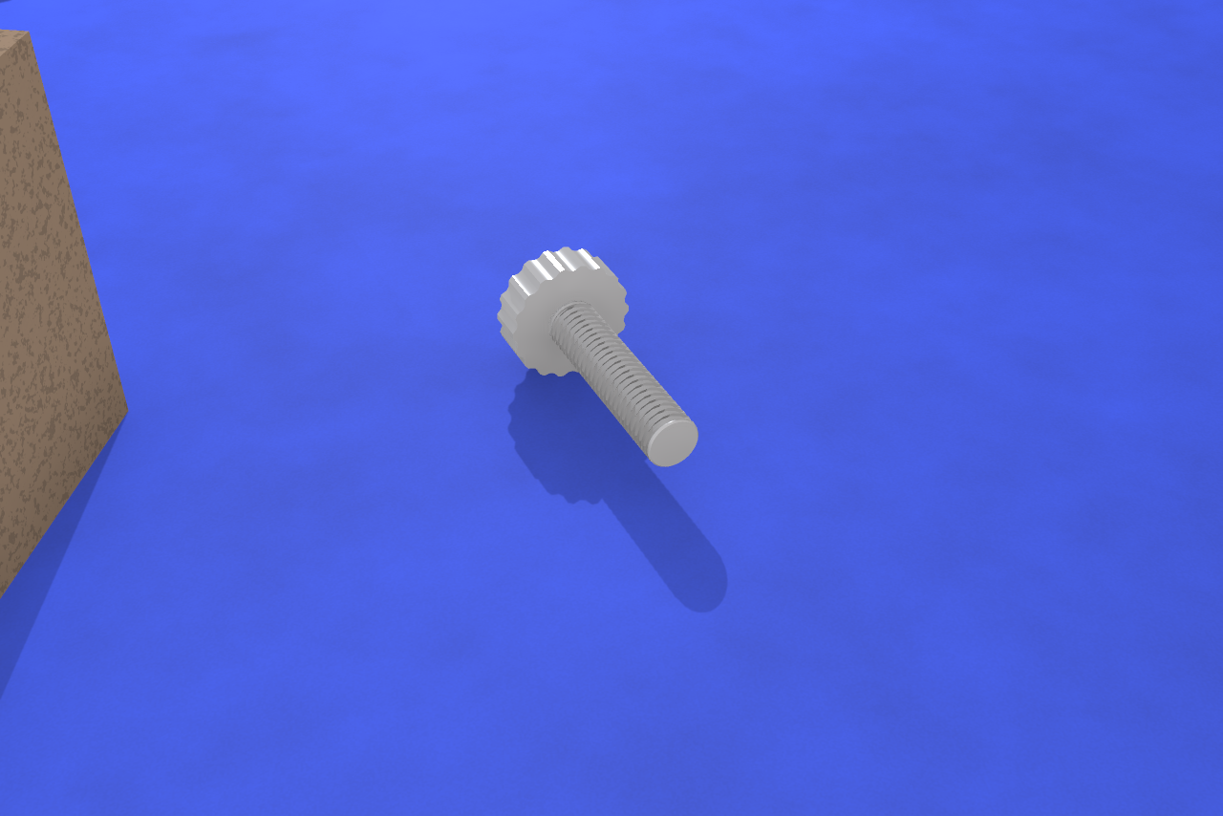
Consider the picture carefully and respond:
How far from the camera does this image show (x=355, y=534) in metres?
0.398

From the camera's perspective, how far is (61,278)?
1.298 feet

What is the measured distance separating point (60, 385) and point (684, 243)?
0.216 metres

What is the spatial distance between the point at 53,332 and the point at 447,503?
0.114 meters

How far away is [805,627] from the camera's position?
1.213 feet

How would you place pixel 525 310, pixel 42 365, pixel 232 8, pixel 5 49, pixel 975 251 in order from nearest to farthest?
pixel 5 49 → pixel 42 365 → pixel 525 310 → pixel 975 251 → pixel 232 8

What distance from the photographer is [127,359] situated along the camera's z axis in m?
0.463

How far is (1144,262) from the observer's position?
50.4cm

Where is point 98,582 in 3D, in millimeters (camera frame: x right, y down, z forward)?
(-133, 45, 384)

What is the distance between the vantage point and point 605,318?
449mm

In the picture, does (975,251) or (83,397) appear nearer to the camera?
(83,397)

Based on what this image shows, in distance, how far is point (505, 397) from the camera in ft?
1.462

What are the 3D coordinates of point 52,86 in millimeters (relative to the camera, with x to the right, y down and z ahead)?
(-234, -135, 618)

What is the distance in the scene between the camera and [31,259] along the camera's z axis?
0.379 meters

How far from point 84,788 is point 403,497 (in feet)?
0.381

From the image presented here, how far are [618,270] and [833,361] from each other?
85 mm

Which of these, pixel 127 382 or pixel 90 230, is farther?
pixel 90 230
